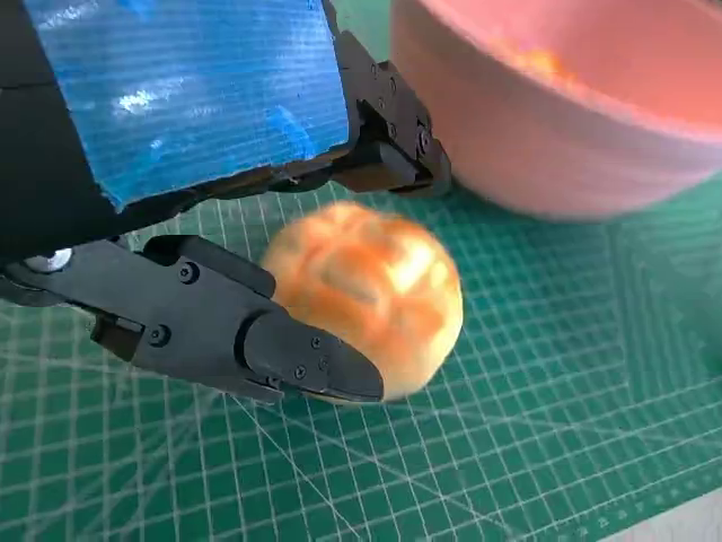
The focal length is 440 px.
Please report the distance between the lens and point 265,455. Answer in cm. 15.0
Estimate how far from the lens point 706,309 is. Answer in cm. 24.5
Relative to the camera, is point 692,524 nearer than point 305,518? No
depth from camera for point 273,416
Answer in cm. 15.8
Please tell me the depth of point 494,276 as seen from the camera. Answer in cm. 22.2
distance camera point 549,414
Answer in cm. 18.4
If I drew a straight line from point 494,276 to point 549,414, how long would it be? Answer in cm. 7.0
